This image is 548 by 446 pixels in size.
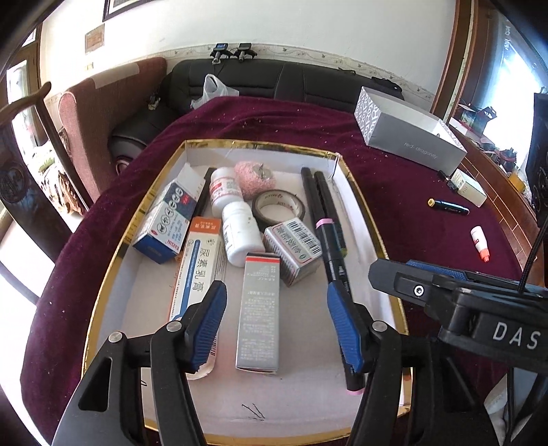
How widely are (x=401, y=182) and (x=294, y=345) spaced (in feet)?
1.12

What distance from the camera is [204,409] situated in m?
0.10

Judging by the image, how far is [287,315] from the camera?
0.16m

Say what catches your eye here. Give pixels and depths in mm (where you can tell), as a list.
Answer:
- slim grey box [259, 312]: 136 mm
- small orange-tipped bottle [480, 242]
- long grey box [411, 137]: 366 mm
- tape roll [279, 209]: 235 mm
- pink puff [253, 175]: 235 mm

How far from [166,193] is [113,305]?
0.357ft

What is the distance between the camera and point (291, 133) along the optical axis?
389 millimetres

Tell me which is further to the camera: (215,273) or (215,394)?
(215,273)

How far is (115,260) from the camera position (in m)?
0.13

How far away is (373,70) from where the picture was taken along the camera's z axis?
1106 millimetres

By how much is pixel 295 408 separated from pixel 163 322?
0.396 ft

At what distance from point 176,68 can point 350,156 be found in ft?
4.49

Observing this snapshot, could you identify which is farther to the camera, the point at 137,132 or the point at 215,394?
the point at 137,132

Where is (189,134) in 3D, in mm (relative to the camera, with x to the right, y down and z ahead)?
(-157, -187, 344)

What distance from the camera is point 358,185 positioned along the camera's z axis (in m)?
0.30

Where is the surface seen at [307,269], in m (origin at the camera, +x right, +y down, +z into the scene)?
(0.028, 0.029, 0.170)

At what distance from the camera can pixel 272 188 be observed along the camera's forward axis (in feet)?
0.81

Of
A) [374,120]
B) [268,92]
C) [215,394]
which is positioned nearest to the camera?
[215,394]

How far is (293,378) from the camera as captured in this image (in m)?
0.13
